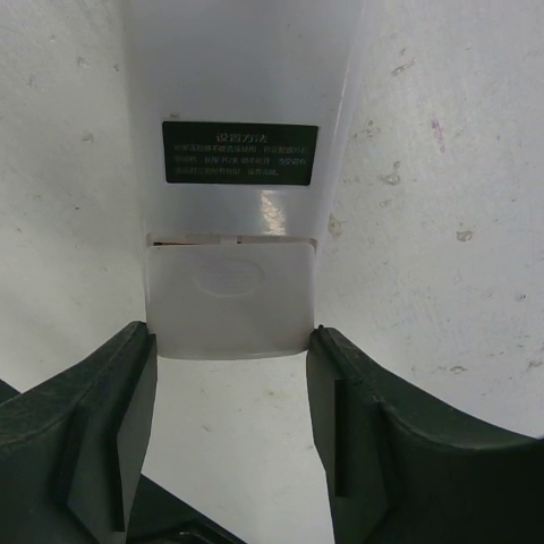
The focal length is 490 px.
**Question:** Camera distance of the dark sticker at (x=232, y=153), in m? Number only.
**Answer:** 0.120

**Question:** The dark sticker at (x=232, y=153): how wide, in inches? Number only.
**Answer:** 0.6

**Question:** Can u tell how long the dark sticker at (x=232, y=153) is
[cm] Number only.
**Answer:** 3.7

